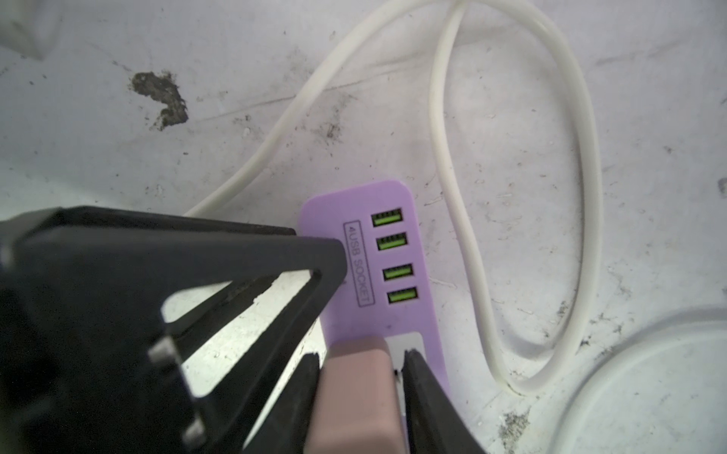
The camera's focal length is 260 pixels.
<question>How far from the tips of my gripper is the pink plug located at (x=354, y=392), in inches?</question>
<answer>about 0.9 inches</answer>
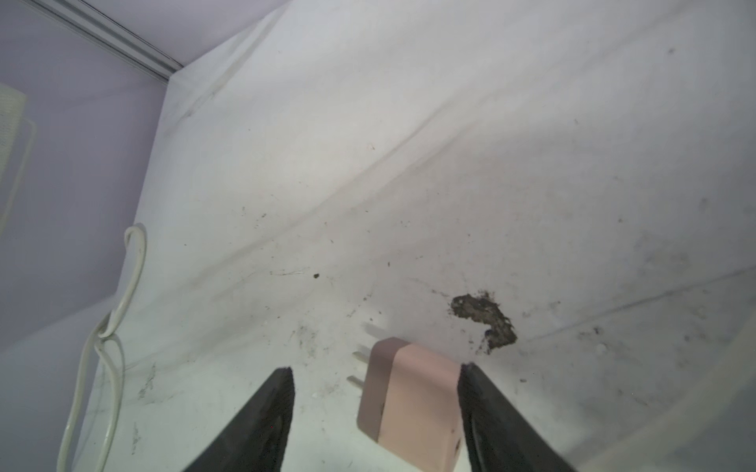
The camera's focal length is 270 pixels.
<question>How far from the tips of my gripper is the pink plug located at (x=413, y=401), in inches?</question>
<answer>about 1.5 inches</answer>
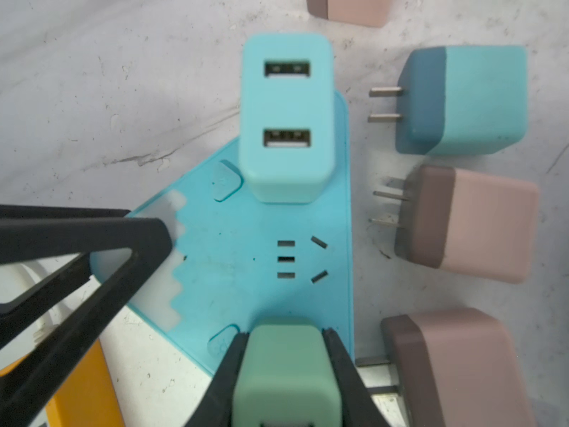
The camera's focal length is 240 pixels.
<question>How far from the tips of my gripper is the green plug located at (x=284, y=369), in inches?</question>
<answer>about 1.3 inches</answer>
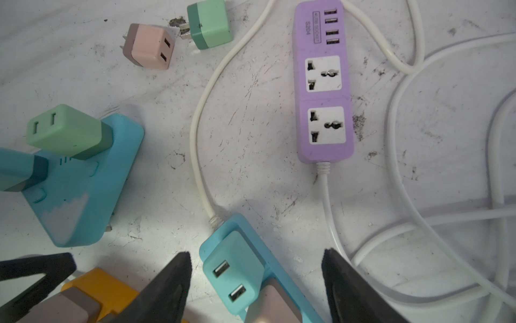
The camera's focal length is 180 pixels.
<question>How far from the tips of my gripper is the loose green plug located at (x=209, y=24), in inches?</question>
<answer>about 9.0 inches</answer>
